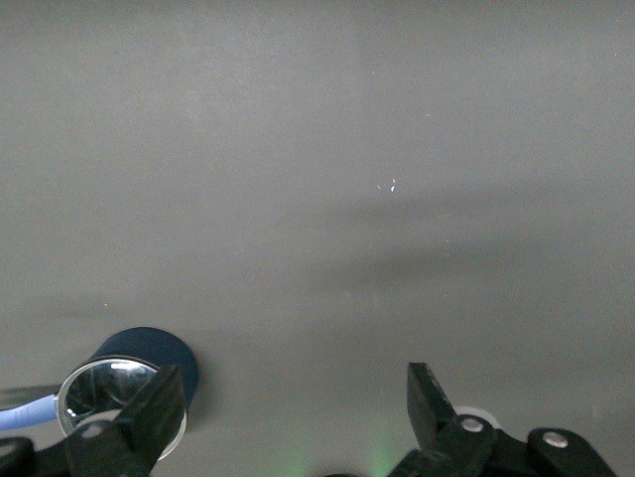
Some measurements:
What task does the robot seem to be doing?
Possibly reaching for a dark cylindrical object
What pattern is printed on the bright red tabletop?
The surface is plain grey, not red.
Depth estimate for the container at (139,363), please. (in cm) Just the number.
51.2
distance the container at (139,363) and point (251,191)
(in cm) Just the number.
27.5
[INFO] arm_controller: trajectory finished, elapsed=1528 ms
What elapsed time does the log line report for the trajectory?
The log reports an elapsed time of 1528 ms.
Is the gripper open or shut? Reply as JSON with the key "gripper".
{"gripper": "open"}
